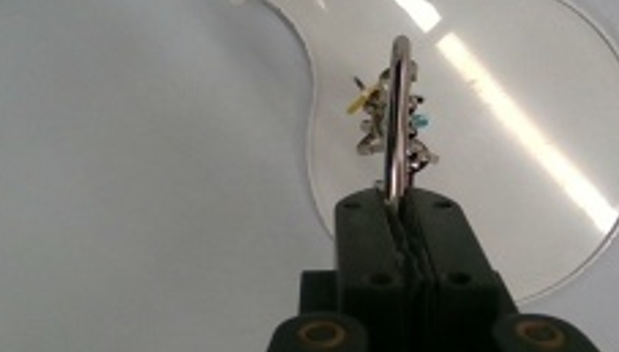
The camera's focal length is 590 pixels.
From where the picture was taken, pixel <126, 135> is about 33 cm away.
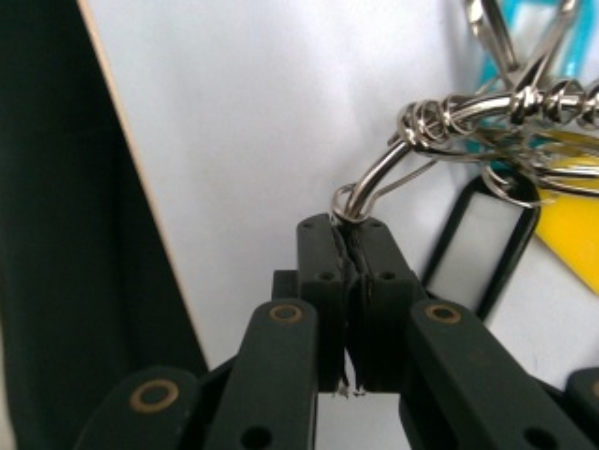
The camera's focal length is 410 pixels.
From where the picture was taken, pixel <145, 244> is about 20 cm away.
